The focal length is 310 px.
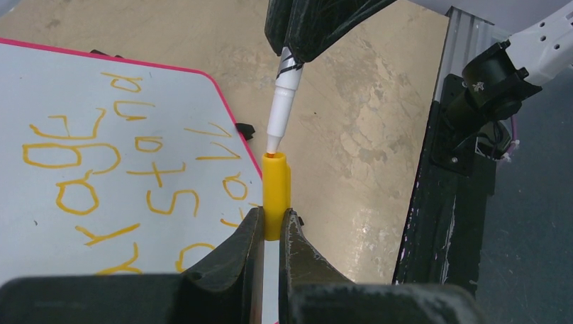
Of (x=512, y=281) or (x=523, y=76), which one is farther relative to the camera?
(x=512, y=281)

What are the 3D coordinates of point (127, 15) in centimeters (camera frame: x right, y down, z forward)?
(-27.3, -25.0, 52.5)

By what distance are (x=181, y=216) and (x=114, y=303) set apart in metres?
0.289

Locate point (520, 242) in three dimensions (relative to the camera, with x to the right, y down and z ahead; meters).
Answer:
(0.353, 0.122, 0.446)

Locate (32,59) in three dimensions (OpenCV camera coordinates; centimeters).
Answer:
(-24.3, -9.8, 29.3)

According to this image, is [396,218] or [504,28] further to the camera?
[504,28]

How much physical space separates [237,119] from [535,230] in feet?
1.611

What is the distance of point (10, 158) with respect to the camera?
237 mm

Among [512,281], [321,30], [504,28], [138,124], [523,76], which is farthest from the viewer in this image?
[504,28]

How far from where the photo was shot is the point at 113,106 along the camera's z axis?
0.323m

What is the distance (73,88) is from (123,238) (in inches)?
6.42

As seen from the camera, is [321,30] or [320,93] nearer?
[321,30]

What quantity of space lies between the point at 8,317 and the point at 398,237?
0.453 meters

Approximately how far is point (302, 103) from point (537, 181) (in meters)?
0.414

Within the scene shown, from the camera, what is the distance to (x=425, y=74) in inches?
22.46

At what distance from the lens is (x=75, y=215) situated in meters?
0.244

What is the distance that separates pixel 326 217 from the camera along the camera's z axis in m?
0.429

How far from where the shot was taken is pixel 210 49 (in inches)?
20.48

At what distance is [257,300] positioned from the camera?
87mm

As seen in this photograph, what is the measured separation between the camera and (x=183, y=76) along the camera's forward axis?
0.419 m

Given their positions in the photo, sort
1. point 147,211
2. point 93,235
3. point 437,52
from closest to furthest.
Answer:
point 93,235 → point 147,211 → point 437,52

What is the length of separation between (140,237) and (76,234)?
4.8cm

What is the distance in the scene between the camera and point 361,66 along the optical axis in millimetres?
555
